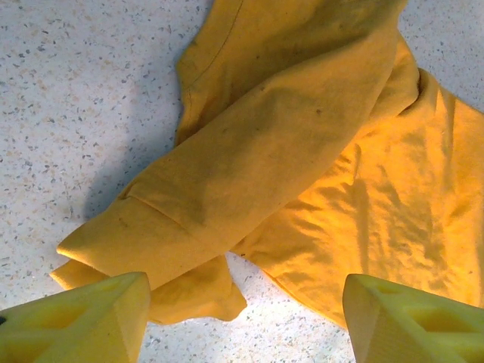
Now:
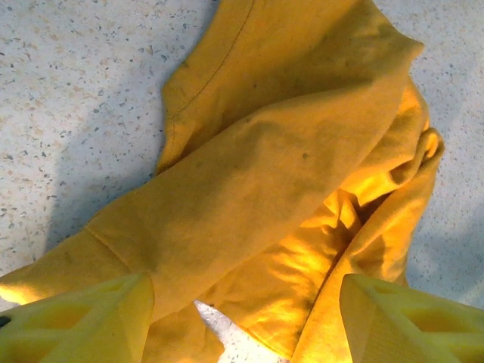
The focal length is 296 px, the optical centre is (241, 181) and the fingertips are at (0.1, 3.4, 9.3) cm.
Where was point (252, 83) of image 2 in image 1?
[254, 55]
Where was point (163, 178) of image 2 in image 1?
[192, 143]
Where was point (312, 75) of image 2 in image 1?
[310, 40]
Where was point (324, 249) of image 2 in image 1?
[341, 206]
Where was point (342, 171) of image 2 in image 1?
[354, 120]
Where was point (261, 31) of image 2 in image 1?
[258, 7]
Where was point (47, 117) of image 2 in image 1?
[82, 86]
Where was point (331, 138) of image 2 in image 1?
[339, 93]
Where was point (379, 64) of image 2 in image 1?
[370, 20]
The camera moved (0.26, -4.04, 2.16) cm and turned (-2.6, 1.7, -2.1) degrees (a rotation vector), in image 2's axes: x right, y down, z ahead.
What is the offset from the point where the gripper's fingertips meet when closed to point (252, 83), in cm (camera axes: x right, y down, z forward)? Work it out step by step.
Match in image 1: (254, 55)
Lens distortion: small
Corrected for the turn = (254, 55) rotated by (2.6, -1.7, 2.1) degrees = (250, 39)
Parallax in y = 39 - 83 = -44 px
Pixels from centre = 39 - 181 = -142 px
Depth = (focal length * move down - pixels from centre * move ahead) / parallax = (296 * (-4.04) - (-142) * 2.16) / (-44) = (-1195.84 - (-306.72)) / (-44) = -889.12 / (-44) = 20.2 cm
Right of the camera = (x - centre x) * depth / focal length = (252 - 241) * 20.2 / 296 = 0.8 cm
Down from the camera = (y - centre y) * depth / focal length = (83 - 181) * 20.2 / 296 = -6.7 cm
From the fingertips = (right, down, depth) - fingertips = (0.8, -6.7, 20.2) - (0.1, 3.4, 9.3) = (0.7, -10.1, 10.9) cm
Between the fingers? no
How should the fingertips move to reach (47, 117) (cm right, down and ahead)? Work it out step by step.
Match in image 1: (82, 86)
Lens distortion: small
Corrected for the turn = (82, 86) rotated by (2.6, -1.7, 2.1) degrees = (72, 63)
Parallax in y = 63 - 117 = -54 px
Pixels from centre = 63 - 181 = -118 px
Depth = (focal length * move down - pixels from centre * move ahead) / parallax = (296 * (-4.04) - (-118) * 2.16) / (-54) = (-1195.84 - (-254.88)) / (-54) = -940.96 / (-54) = 17.4 cm
Right of the camera: about -11.6 cm
Down from the camera: about -3.8 cm
From the fingertips = (right, down, depth) - fingertips = (-11.6, -3.8, 17.4) - (0.1, 3.4, 9.3) = (-11.7, -7.2, 8.1) cm
Between the fingers? no
